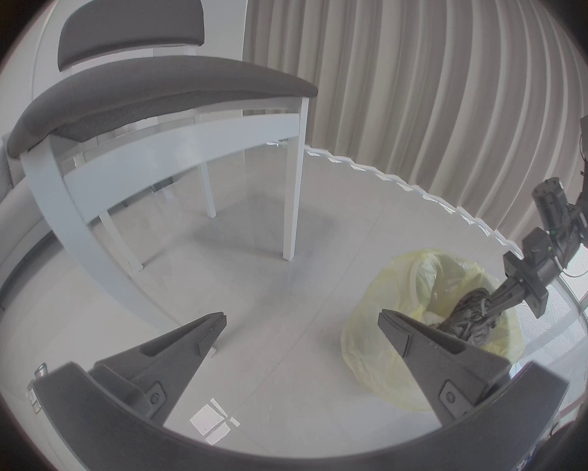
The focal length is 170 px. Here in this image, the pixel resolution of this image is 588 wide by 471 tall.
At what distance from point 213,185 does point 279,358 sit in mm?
871

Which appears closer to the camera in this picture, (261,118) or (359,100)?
(261,118)

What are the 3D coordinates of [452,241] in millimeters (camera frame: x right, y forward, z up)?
(808, 649, -36)

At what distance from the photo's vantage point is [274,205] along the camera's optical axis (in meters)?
0.739

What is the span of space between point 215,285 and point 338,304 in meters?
0.336

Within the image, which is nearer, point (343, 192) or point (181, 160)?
point (181, 160)

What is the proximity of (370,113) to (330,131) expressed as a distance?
14.93 inches

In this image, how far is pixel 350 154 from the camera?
1.297m

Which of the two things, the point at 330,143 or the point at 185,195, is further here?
the point at 330,143

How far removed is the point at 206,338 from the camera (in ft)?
0.248

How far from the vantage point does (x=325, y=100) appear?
1138mm

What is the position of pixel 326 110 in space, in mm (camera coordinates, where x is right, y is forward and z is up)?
(273, 1194, 1054)

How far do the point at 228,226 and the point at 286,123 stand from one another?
0.473 metres

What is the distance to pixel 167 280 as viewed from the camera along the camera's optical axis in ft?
1.380

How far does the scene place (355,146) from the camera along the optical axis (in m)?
1.209

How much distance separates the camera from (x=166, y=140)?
10.2 centimetres

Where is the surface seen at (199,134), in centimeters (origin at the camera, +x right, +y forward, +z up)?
(-8.6, 12.4, 9.1)

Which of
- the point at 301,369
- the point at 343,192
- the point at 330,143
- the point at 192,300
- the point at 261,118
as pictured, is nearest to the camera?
the point at 261,118

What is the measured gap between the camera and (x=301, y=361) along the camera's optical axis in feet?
1.021

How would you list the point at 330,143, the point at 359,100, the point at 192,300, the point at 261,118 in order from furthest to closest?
the point at 330,143 > the point at 359,100 > the point at 192,300 > the point at 261,118

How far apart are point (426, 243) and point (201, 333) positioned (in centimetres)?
84.1

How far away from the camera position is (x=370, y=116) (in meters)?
0.989

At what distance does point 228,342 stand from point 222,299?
0.115 meters
